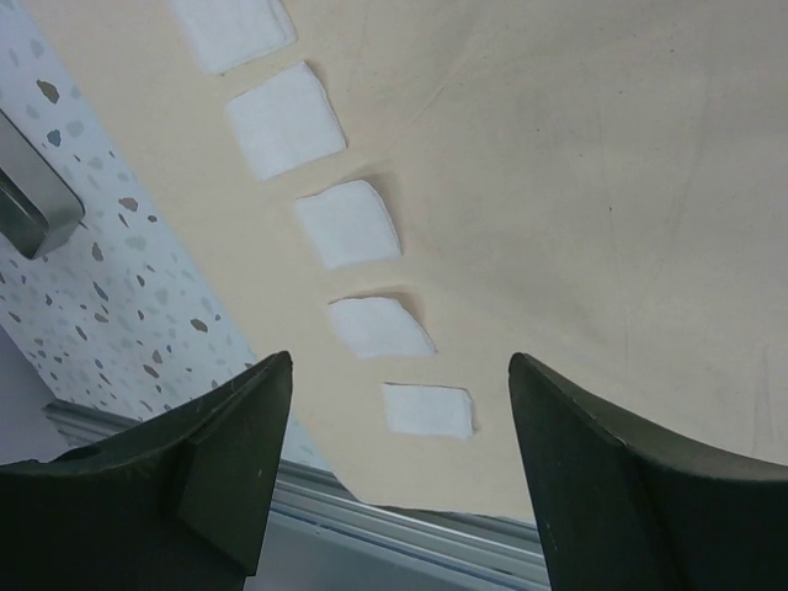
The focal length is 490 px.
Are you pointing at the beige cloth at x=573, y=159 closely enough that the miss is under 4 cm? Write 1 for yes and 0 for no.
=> 0
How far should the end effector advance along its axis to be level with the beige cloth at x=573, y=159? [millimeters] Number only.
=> 106
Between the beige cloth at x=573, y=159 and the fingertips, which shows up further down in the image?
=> the fingertips
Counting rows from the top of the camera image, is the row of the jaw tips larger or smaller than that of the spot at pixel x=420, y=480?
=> smaller
